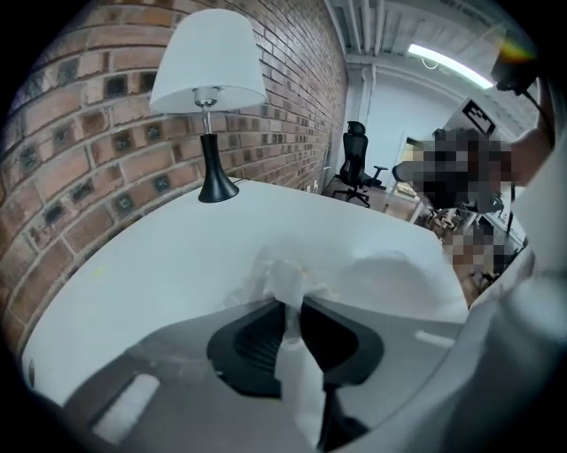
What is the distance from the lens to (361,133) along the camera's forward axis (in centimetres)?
124.9

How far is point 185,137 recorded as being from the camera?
0.793ft

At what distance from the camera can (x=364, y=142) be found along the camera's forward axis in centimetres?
127.8

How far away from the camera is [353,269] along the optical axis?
0.144 m

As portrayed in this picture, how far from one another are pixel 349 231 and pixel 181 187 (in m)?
0.397

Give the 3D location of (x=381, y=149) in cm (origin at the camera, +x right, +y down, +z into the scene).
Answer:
(179.4, -157.4, 204.4)

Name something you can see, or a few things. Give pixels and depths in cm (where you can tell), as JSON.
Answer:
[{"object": "crumpled white tissue", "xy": [285, 276]}, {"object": "office chair", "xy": [355, 165], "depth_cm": 151.5}, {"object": "white-shaded lamp", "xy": [209, 84]}, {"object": "white table", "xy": [151, 265]}]

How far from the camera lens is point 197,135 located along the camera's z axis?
26.6 cm

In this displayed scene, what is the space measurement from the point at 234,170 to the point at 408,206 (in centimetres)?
316.1

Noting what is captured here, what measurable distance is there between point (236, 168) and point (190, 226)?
323 mm

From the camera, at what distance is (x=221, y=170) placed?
0.258 m

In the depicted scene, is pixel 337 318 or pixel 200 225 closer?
pixel 337 318

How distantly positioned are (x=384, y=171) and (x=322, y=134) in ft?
6.511

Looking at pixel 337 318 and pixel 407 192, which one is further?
pixel 407 192

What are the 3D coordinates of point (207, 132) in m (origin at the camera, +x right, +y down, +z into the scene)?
(-0.155, -0.190, 0.202)

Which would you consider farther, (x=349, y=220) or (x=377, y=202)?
(x=377, y=202)

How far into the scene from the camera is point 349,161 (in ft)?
5.087

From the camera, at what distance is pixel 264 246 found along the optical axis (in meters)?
0.169
